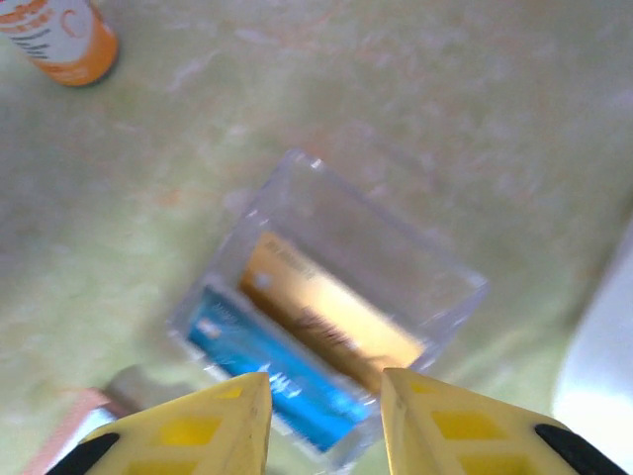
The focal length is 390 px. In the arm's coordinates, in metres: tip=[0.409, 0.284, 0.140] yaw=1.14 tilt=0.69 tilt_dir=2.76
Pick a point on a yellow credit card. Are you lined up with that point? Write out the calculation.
Yellow credit card: pixel (317, 309)
Going straight down, the gripper lands at: (333, 366)
Error right in the image ≈ -0.007 m
Error up in the image ≈ 0.024 m
Image right, in the arm's axes = (cos(yaw), sin(yaw)) = (cos(1.14), sin(1.14)) = (0.418, 0.909)
Image up, in the arm's axes = (-sin(yaw), cos(yaw)) = (-0.909, 0.418)
Move = error right · image right + error up · image up = -0.007 · (0.418, 0.909) + 0.024 · (-0.909, 0.418) = (-0.025, 0.004) m
New position = tip + move = (0.409, 0.284) + (-0.025, 0.004) = (0.384, 0.288) m
Distance to move = √((-0.025)² + 0.004²) = 0.025 m
Lined up (within 0.02 m)? 0.025 ≥ 0.02, so no
